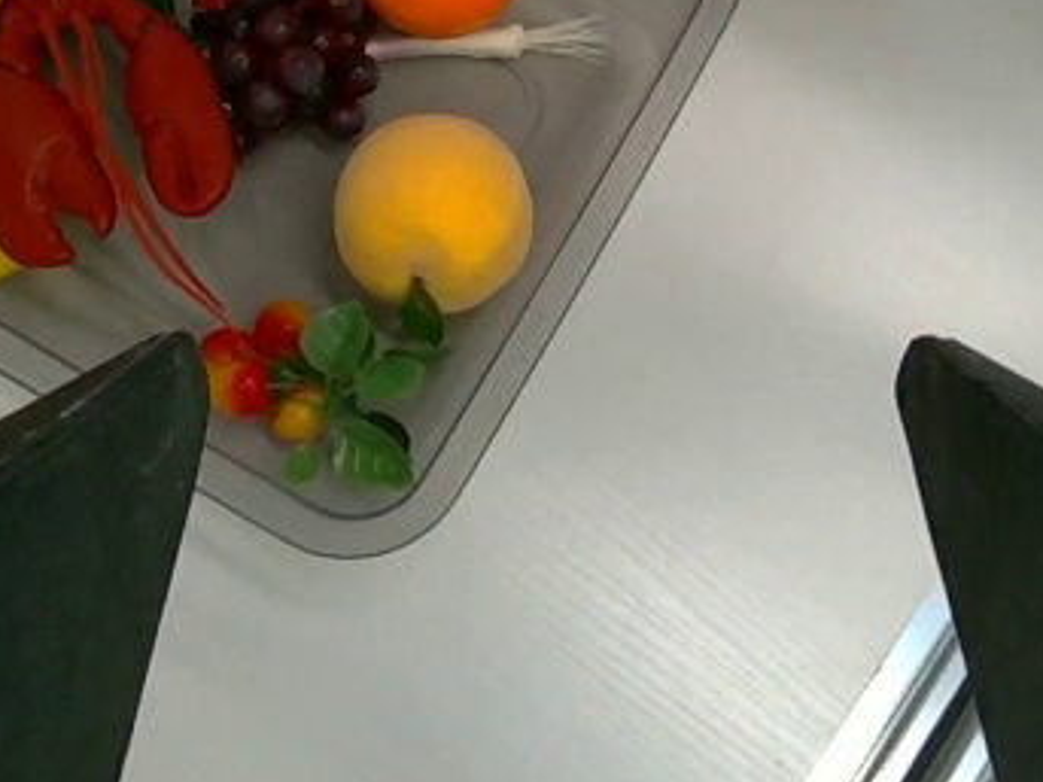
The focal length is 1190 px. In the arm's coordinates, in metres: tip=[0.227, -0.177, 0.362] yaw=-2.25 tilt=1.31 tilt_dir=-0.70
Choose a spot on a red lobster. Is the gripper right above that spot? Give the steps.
Red lobster: at (71, 22)
Spot straight below the gripper: (477, 639)
Offset right in the picture ~ -0.171 m
Offset up in the picture ~ 0.215 m
Picture right, in the arm's axes = (cos(yaw), sin(yaw)) = (cos(-2.25), sin(-2.25)) = (-0.628, -0.778)
Picture up, in the arm's axes = (-sin(yaw), cos(yaw)) = (0.778, -0.628)
Move = offset right * picture right + offset up * picture up = -0.171 * (-0.628, -0.778) + 0.215 * (0.778, -0.628) = (0.275, -0.002) m
New position = tip + move = (0.227, -0.177) + (0.275, -0.002) = (0.502, -0.179) m
Length of the move = sqrt(0.275**2 + (-0.002)**2) = 0.275 m
Lined up (within 0.02 m)? 0.275 >= 0.02, so no
